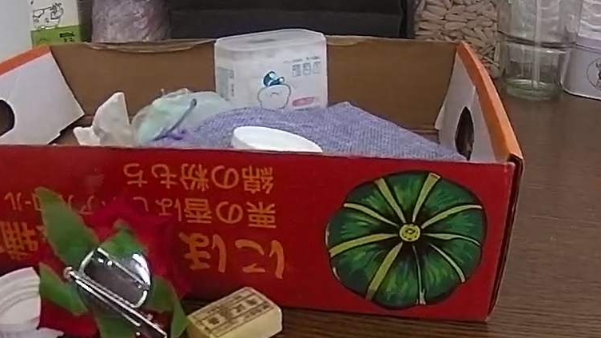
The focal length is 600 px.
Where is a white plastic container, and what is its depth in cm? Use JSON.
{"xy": [275, 70], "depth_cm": 32.4}
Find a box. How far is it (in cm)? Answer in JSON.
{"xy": [328, 232], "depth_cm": 22.0}
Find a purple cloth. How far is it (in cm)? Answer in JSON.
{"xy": [341, 128], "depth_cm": 32.2}
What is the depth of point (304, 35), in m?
0.34
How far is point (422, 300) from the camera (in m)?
0.23
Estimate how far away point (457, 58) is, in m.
0.38
